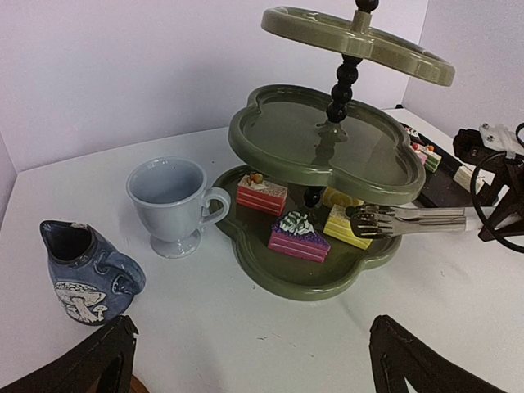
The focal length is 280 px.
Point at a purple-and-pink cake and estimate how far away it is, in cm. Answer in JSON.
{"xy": [300, 237], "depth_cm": 31.9}
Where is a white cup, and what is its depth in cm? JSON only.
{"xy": [170, 205], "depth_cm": 25.7}
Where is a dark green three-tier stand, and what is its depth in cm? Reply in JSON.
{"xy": [327, 147], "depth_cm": 27.6}
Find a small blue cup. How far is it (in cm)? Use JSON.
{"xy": [82, 274], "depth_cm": 21.0}
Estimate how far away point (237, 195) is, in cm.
38.8
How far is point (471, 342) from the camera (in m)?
0.24
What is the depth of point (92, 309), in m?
0.23
